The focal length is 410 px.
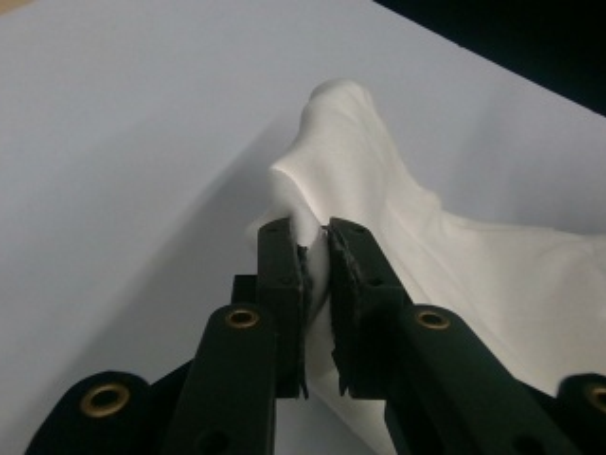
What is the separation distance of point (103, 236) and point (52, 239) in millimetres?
21

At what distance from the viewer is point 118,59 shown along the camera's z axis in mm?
248

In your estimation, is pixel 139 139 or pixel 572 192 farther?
pixel 572 192

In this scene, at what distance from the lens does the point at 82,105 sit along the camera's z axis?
0.721 ft

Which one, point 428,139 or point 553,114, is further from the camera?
point 553,114

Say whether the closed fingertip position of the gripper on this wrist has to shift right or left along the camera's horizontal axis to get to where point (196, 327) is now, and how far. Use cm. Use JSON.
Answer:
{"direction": "left", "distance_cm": 4.7}

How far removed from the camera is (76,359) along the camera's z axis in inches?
5.89

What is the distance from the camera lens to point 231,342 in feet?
0.214

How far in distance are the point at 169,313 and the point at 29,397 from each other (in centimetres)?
5.7

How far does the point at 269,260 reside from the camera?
3.46 inches

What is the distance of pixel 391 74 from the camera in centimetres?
31.6

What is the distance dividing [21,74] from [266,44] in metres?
0.159

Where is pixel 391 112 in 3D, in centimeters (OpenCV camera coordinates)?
(6.0, -7.9, 28.9)

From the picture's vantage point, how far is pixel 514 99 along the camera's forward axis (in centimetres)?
34.2

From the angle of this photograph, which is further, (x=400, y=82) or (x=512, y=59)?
(x=512, y=59)

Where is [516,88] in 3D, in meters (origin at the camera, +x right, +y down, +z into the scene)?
(0.176, -0.116, 0.353)

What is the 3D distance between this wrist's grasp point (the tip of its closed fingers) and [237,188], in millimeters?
113

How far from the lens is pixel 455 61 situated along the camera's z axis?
35.2 centimetres

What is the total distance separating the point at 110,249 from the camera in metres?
0.178

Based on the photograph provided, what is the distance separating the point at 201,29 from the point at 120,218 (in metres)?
0.170

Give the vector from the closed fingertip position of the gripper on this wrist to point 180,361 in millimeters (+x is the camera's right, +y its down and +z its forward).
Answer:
(-50, 46, 46)

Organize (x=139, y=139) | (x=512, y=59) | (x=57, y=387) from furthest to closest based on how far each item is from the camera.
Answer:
(x=512, y=59), (x=139, y=139), (x=57, y=387)

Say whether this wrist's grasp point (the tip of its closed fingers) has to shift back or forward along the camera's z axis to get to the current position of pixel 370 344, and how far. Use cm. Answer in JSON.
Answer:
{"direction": "back", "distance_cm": 3.5}

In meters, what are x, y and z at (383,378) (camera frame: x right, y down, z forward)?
(0.015, 0.029, 0.080)

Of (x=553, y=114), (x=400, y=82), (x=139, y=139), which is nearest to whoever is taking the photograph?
(x=139, y=139)

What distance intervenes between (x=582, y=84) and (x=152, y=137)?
16.48 inches

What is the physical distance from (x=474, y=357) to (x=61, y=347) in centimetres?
14.9
